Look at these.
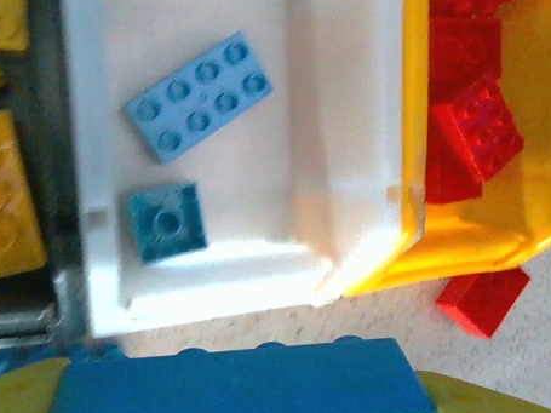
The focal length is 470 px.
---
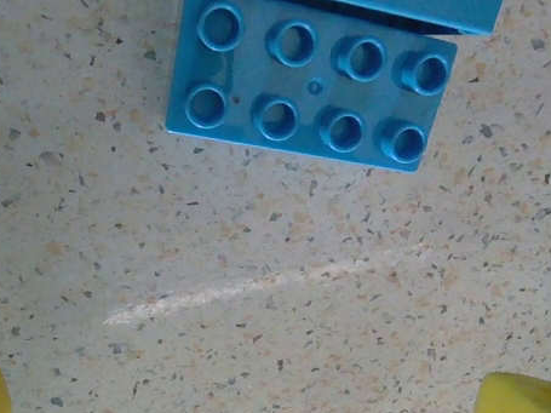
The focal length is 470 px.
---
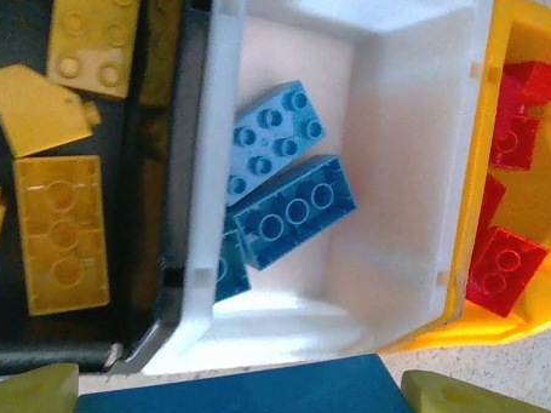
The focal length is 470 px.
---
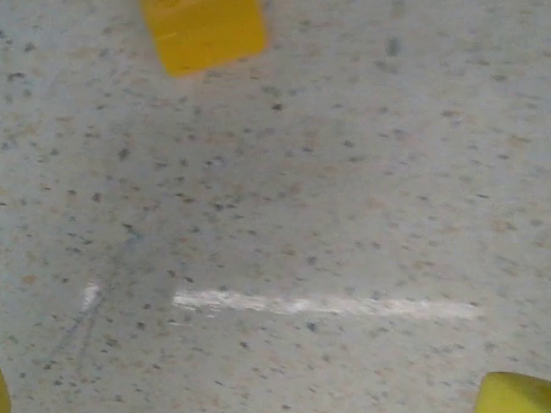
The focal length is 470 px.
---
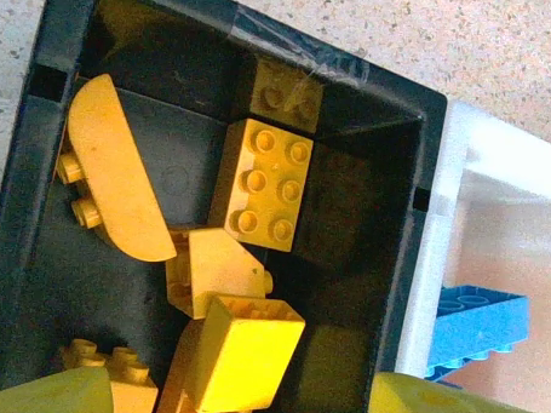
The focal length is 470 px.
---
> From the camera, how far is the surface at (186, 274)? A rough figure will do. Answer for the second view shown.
137 millimeters
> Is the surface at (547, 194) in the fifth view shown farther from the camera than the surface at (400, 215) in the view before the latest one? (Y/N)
Y
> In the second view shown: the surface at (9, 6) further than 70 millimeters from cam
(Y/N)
Y
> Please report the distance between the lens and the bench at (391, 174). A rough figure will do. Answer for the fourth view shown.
170 millimeters
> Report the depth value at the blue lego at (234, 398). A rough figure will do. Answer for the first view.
80 millimeters
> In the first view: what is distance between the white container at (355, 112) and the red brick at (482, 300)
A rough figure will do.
160 millimeters
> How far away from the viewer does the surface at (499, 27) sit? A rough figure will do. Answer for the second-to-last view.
158 millimeters
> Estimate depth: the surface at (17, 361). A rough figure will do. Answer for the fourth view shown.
179 millimeters
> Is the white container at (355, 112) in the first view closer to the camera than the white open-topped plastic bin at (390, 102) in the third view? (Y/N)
Y
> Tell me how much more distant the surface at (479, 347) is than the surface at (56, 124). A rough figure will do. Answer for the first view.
190 millimeters
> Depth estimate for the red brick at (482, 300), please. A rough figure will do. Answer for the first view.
290 millimeters
